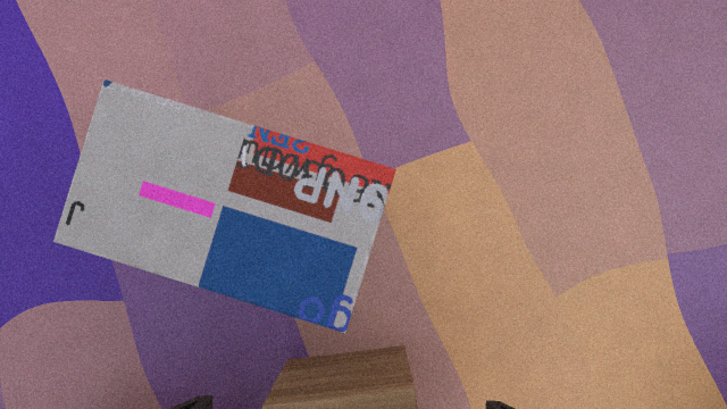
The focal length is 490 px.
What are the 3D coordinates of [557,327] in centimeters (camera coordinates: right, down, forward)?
(6.0, 3.8, 15.3)

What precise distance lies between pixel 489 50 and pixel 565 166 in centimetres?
4.3

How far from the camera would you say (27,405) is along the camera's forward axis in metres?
0.155

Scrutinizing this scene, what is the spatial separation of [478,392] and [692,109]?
11.0 centimetres

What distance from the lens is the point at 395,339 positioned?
0.504 ft

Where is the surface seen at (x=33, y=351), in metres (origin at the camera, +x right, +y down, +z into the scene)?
(-0.104, 0.046, 0.155)

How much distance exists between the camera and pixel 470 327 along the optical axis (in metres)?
0.153

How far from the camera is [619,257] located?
0.153 meters

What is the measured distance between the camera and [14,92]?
156mm

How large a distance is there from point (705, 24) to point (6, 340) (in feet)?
0.790

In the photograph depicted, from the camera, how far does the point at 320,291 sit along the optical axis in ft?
0.362

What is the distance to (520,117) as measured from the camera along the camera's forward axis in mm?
153

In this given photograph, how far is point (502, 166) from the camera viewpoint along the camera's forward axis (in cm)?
15.3

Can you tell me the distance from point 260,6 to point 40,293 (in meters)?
0.114

